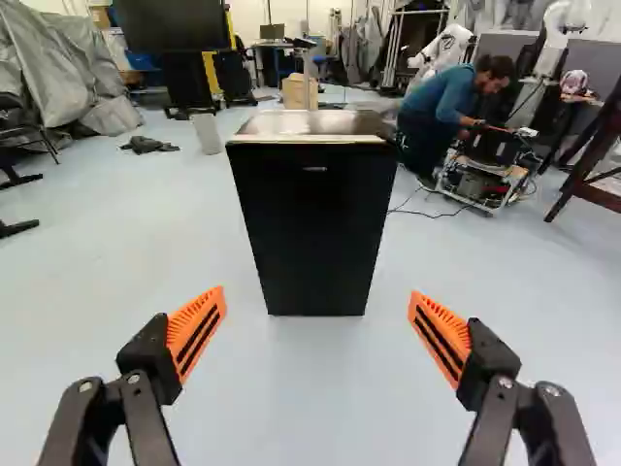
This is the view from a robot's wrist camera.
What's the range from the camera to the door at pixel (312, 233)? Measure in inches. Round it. 30
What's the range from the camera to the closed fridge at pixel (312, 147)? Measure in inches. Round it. 23
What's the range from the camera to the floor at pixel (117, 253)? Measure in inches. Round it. 55
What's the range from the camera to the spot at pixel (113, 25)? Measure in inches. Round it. 130
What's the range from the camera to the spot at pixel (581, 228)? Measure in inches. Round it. 64
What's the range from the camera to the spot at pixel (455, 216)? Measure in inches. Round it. 68
